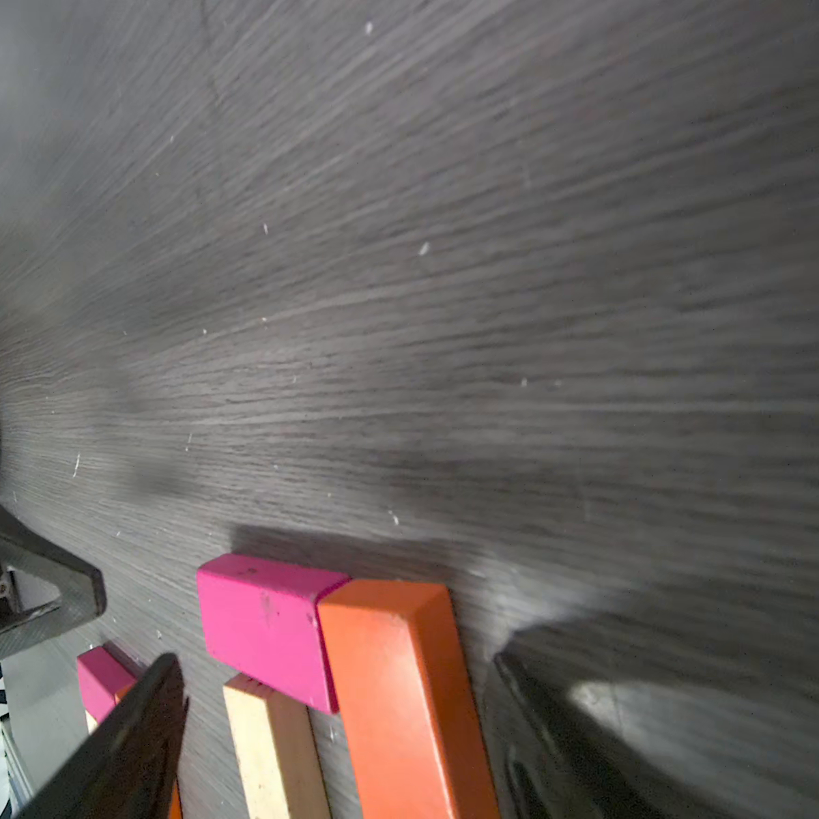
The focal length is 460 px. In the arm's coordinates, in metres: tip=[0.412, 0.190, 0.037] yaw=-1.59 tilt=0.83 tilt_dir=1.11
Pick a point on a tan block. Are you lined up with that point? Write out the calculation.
Tan block: pixel (275, 751)
Going straight down, the gripper lands at: (368, 658)
Error right in the image ≈ -0.037 m
Error up in the image ≈ -0.047 m
Image right, in the arm's axes = (cos(yaw), sin(yaw)) = (cos(-1.59), sin(-1.59)) = (-0.019, -1.000)
Image up, in the arm's axes = (-sin(yaw), cos(yaw)) = (1.000, -0.019)
Move = error right * image right + error up * image up = -0.037 * (-0.019, -1.000) + (-0.047) * (1.000, -0.019) = (-0.046, 0.038) m
Goal = tip + move = (0.412, 0.190) + (-0.046, 0.038) = (0.366, 0.228) m
Distance to move = sqrt((-0.046)^2 + 0.038^2) = 0.060 m
Lined up (within 0.02 m)? 0.060 >= 0.02, so no
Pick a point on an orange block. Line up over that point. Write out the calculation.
Orange block: pixel (411, 701)
Going straight down, the gripper lands at: (368, 658)
Error right in the image ≈ 0.011 m
Error up in the image ≈ -0.004 m
Image right, in the arm's axes = (cos(yaw), sin(yaw)) = (cos(-1.59), sin(-1.59)) = (-0.019, -1.000)
Image up, in the arm's axes = (-sin(yaw), cos(yaw)) = (1.000, -0.019)
Move = error right * image right + error up * image up = 0.011 * (-0.019, -1.000) + (-0.004) * (1.000, -0.019) = (-0.004, -0.011) m
Goal = tip + move = (0.412, 0.190) + (-0.004, -0.011) = (0.408, 0.179) m
Distance to move = sqrt((-0.004)^2 + (-0.011)^2) = 0.012 m
Lined up to begin with (within 0.02 m)? 0.012 < 0.02, so yes
